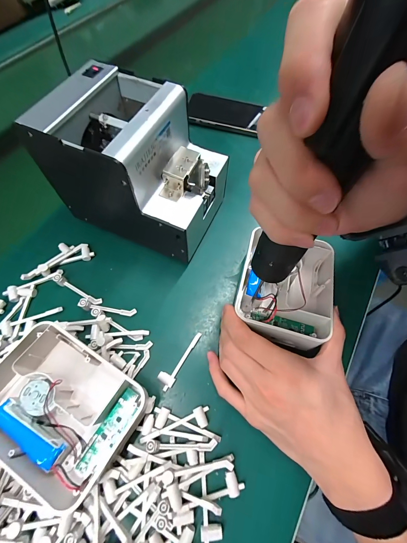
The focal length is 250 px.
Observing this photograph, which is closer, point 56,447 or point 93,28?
point 56,447

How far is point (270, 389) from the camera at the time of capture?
8.76 inches

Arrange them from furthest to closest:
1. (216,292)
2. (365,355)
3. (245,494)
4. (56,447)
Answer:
(365,355)
(216,292)
(245,494)
(56,447)

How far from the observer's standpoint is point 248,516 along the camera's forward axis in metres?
0.222

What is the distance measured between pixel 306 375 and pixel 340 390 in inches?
1.40

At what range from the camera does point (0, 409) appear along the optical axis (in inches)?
8.38

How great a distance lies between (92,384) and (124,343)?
0.049 m

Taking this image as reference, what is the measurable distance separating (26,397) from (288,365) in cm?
22.6

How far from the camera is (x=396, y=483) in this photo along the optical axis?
0.205 metres

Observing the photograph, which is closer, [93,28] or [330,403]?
[330,403]

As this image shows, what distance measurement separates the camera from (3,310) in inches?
11.62

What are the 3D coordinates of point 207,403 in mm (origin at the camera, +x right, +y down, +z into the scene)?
(5, 140, 266)

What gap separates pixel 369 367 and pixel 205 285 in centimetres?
31.8

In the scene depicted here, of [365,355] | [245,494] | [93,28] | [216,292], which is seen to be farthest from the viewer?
[93,28]

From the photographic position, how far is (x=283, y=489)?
231 mm

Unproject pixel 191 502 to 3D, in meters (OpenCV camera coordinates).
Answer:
(-0.010, 0.203, 0.220)

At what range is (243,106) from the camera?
18.27 inches

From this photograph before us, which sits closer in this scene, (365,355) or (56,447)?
(56,447)

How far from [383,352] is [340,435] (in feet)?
0.898

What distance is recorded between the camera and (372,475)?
203 millimetres

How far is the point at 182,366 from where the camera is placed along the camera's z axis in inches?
10.97

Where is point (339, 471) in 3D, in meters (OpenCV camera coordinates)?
(0.114, 0.167, 0.209)

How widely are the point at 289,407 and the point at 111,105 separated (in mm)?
363
